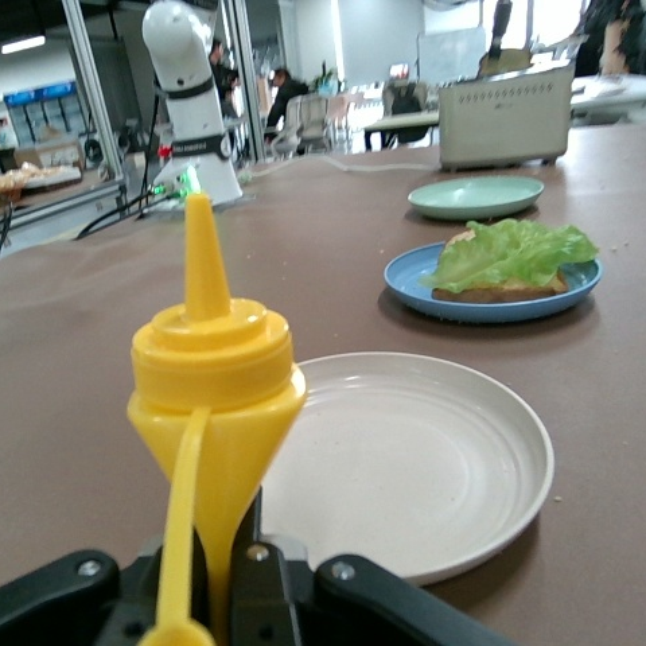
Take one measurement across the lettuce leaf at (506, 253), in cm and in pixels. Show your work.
Physical span ≈ 14.5 cm
Endpoints: (440, 258), (596, 247)
Span in the image = √((596 - 440)² + (258 - 247)²) = 156 px
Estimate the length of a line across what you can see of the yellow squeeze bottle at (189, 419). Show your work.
Physical span ≈ 3.8 cm
Endpoints: (131, 419), (292, 419)
Span in the image = 292 - 131 = 161 px
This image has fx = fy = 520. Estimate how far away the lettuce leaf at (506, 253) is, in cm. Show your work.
Depth = focal length · physical span / span in the image = 520 · 14.5 / 156 = 48.3 cm
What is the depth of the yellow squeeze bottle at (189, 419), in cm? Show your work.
Depth = focal length · physical span / span in the image = 520 · 3.8 / 161 = 12.3 cm
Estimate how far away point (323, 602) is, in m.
0.106
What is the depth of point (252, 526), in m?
0.129
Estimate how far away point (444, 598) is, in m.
0.226
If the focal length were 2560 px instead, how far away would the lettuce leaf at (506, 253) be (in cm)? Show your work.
Depth = focal length · physical span / span in the image = 2560 · 14.5 / 156 = 237.9 cm
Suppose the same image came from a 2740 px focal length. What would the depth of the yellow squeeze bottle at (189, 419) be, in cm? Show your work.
Depth = focal length · physical span / span in the image = 2740 · 3.8 / 161 = 64.7 cm
